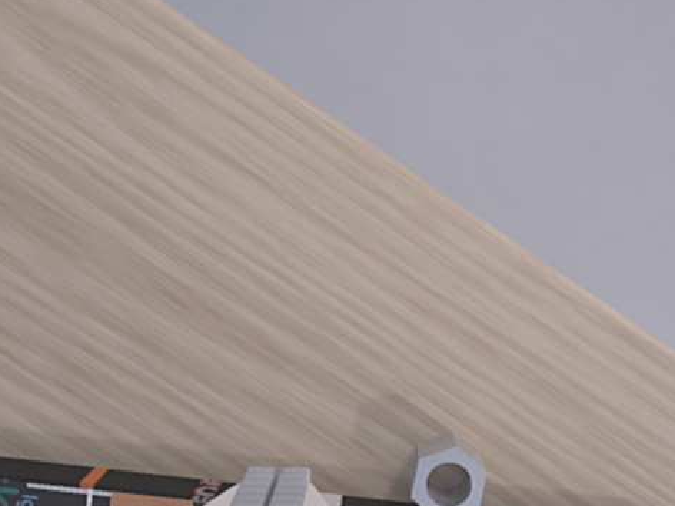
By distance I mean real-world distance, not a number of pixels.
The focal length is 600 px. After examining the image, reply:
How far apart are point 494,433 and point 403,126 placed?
94.2cm

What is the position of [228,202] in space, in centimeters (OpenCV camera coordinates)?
(-3.1, -1.5, 17.4)

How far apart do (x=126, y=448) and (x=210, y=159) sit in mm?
88

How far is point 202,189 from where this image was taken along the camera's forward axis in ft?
0.571

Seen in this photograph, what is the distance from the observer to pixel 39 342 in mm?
182

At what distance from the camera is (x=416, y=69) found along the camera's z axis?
1.059m

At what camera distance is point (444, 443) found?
0.171m

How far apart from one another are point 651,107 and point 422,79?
1.379 ft

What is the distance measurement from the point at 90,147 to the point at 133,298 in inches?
1.75

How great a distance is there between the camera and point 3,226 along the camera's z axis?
179 mm

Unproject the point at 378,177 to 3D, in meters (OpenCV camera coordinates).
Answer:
(0.012, -0.022, 0.170)

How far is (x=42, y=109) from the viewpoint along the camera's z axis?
175 millimetres

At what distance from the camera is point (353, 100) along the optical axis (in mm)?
1072

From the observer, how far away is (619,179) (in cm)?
105.5
